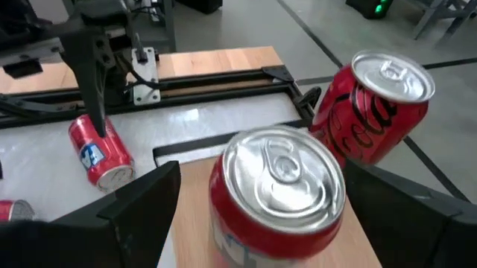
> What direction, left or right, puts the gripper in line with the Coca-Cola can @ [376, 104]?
Right
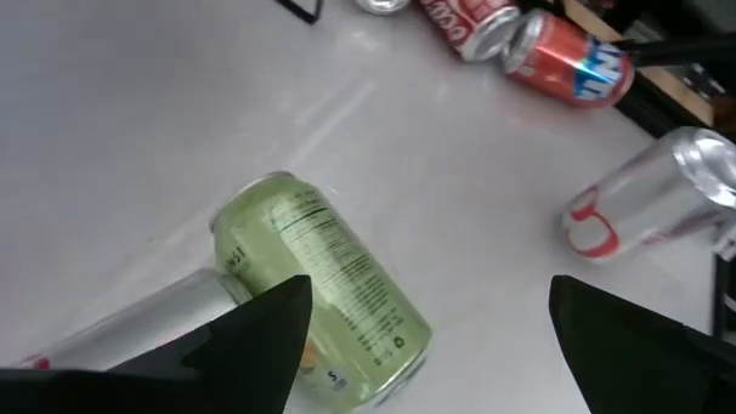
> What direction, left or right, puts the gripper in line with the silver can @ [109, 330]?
Left
